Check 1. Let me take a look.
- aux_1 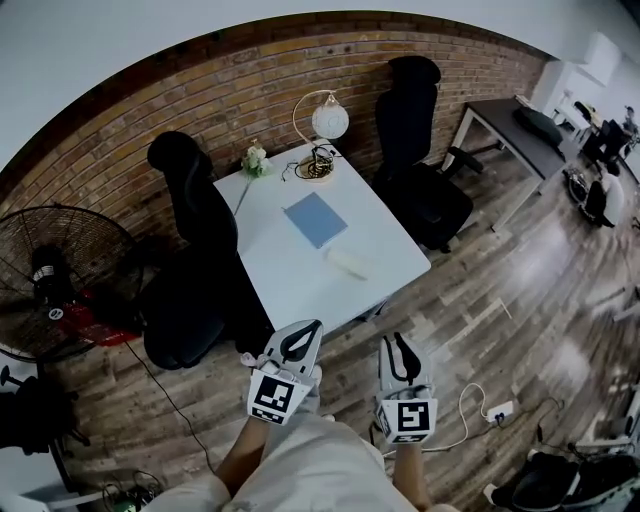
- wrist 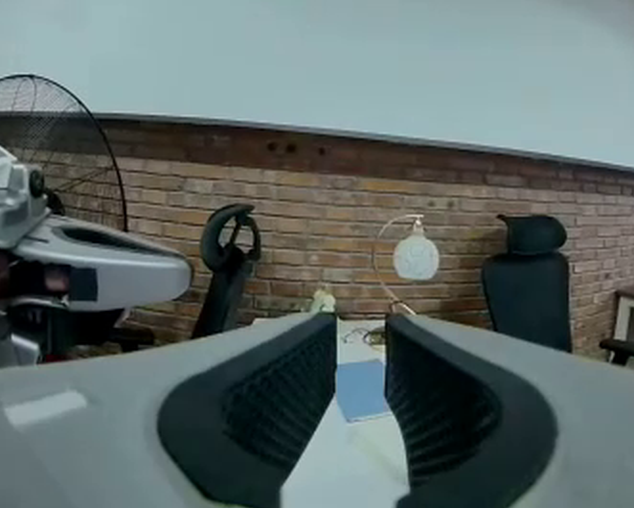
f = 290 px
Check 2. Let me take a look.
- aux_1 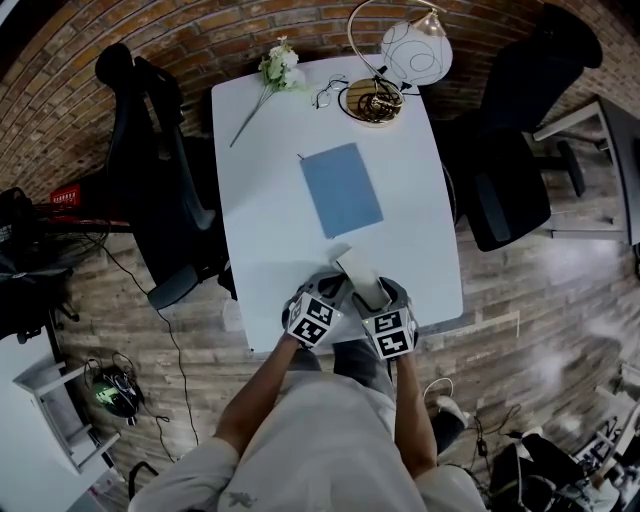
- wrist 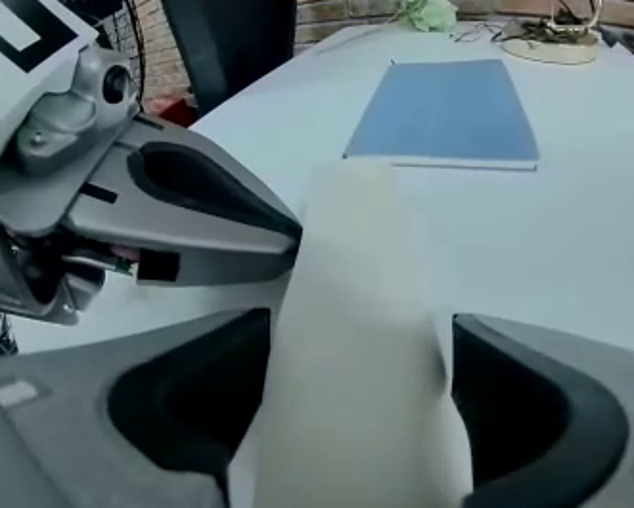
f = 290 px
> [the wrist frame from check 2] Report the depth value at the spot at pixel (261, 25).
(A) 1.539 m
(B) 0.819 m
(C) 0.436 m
(C)
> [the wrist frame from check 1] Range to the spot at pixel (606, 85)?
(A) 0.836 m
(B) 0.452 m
(A)
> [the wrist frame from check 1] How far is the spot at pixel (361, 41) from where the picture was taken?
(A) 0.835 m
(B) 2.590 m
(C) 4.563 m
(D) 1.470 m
(A)
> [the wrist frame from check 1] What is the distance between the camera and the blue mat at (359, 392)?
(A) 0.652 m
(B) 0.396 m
(A)
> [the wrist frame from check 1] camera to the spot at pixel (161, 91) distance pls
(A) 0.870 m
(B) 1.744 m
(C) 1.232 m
(A)
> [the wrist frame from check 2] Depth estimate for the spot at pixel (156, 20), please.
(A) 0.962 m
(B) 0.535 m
(A)
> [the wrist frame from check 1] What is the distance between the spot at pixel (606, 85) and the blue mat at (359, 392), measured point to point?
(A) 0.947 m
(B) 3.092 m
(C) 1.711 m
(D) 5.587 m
(C)
